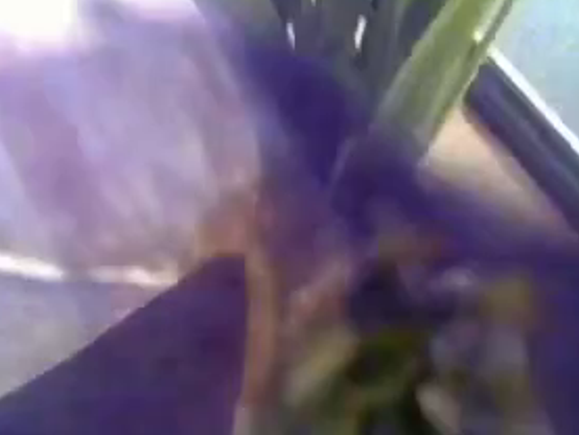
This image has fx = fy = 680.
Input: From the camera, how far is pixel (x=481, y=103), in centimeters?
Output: Pixel (x=481, y=103) sits about 37.2 centimeters away.
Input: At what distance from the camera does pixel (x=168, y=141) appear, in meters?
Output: About 0.340 meters from the camera.
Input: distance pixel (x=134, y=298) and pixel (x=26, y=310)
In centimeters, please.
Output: It's about 4.5 centimeters.
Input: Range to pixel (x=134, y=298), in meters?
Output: Roughly 0.305 meters.
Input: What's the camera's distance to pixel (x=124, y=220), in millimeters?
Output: 320 millimeters from the camera.
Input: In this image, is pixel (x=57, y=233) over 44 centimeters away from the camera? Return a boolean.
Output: false
